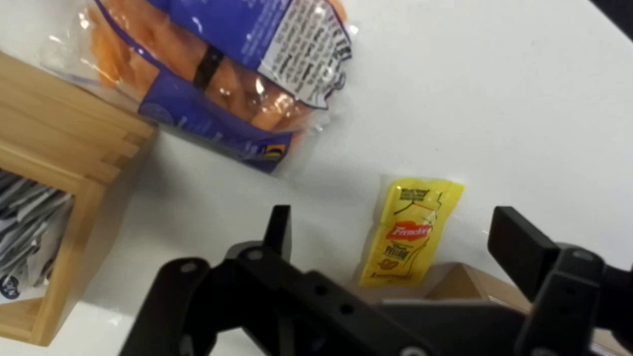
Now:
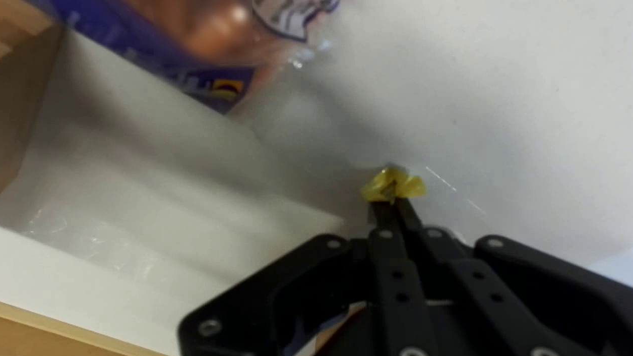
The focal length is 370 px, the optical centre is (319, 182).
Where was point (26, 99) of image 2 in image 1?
[132, 184]
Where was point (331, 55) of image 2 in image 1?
[341, 117]
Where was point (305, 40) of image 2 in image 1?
[326, 109]
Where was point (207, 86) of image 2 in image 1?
[262, 151]
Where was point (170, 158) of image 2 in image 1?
[229, 215]
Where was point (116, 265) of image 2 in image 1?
hidden
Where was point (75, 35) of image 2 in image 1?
[163, 135]
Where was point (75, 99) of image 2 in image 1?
[160, 181]
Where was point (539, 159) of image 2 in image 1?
[508, 166]
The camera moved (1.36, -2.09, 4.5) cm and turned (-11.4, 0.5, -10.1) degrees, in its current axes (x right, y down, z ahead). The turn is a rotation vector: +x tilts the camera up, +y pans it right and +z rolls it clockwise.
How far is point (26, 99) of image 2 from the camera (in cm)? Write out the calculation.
Match in image 1: (132, 184)
Lens distortion: small
Without the rotation = (132, 184) rotated by (11.4, -0.5, 10.1) degrees = (132, 75)
Shift in x = 132 - 26 = 106 px
Pixels from centre = 132 - 319 = -187 px
Depth = (focal length * move right - pixels from centre * move ahead) / shift = (370 * 1.36 - (-187) * 4.5) / 106 = (503.2 - (-841.5)) / 106 = 1344.7 / 106 = 12.7 cm
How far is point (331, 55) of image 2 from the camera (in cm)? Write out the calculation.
Match in image 1: (341, 117)
Lens distortion: small
Without the rotation = (341, 117) rotated by (11.4, -0.5, 10.1) degrees = (357, 43)
Shift in x = 357 - 331 = 26 px
Pixels from centre = 357 - 319 = 38 px
Depth = (focal length * move right - pixels from centre * move ahead) / shift = (370 * 1.36 - 38 * 4.5) / 26 = (503.2 - 171) / 26 = 332.2 / 26 = 12.8 cm
